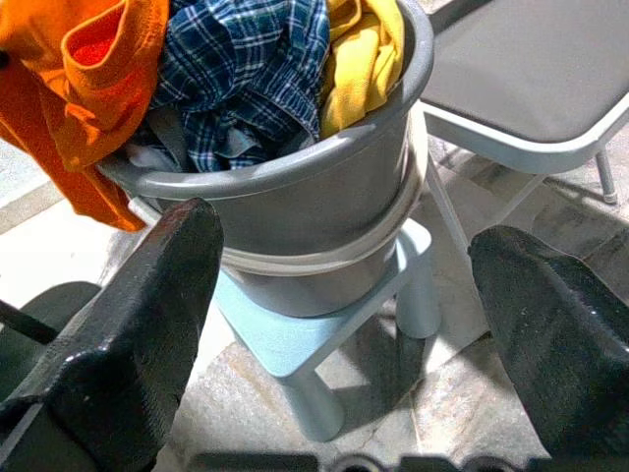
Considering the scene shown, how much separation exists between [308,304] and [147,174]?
28.3cm

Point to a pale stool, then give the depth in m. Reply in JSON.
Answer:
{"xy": [324, 343], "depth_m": 0.523}

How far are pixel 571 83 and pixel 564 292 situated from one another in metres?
0.568

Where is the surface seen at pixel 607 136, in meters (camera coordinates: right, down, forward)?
(0.332, -0.109, 0.449)

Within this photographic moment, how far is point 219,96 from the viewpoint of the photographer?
0.261 m

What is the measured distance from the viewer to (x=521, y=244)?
85 millimetres

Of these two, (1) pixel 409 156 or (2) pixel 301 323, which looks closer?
(1) pixel 409 156

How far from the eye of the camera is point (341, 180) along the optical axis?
291 millimetres

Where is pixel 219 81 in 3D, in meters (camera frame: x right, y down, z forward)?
(-0.062, -0.098, 0.257)

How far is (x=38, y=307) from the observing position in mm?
989

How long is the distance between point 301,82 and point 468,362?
0.671m

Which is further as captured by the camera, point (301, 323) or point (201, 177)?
point (301, 323)

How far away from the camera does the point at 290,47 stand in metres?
0.263

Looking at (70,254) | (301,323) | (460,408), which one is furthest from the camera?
(70,254)

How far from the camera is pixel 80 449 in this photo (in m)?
0.060

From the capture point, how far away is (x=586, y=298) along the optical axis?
0.067 m

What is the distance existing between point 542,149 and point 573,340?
1.564 feet

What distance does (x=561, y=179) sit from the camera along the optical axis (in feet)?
3.134
